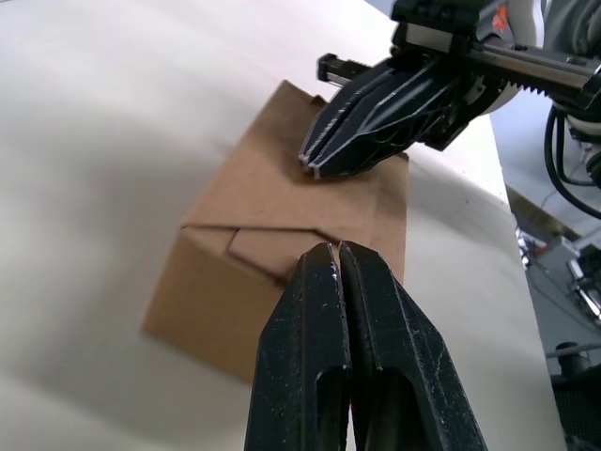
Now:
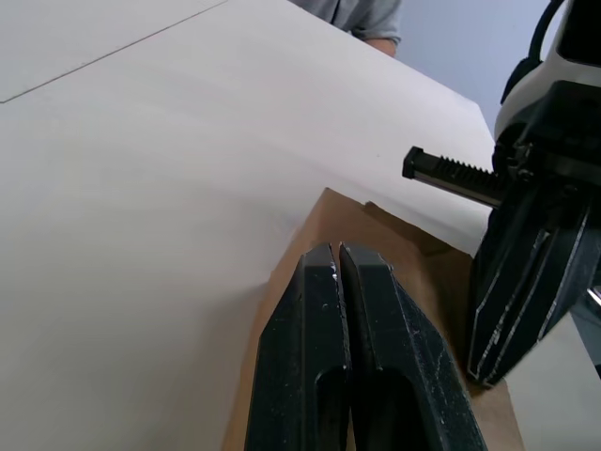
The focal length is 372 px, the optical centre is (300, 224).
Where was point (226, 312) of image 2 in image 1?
[205, 183]
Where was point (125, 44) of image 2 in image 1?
out of view
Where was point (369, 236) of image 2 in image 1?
hidden
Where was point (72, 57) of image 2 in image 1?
out of view
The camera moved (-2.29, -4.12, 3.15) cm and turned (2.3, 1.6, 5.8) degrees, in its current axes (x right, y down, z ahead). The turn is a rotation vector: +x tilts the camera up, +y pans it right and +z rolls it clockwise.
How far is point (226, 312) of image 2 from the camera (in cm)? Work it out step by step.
In image 1: (205, 183)
Lens distortion: small
Without the rotation = (205, 183) rotated by (-2.3, -1.6, -5.8) degrees = (191, 208)
Shift in y = 208 - 312 = -104 px
Pixels from centre = 208 - 224 = -16 px
Depth = (focal length * move down - pixels from centre * move ahead) / shift = (372 * (-4.12) - (-16) * 3.15) / (-104) = (-1532.64 - (-50.4)) / (-104) = -1482.24 / (-104) = 14.3 cm
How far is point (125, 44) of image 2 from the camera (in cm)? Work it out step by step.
In image 1: out of view, so can't triangulate
Depth by eye: about 25.5 cm
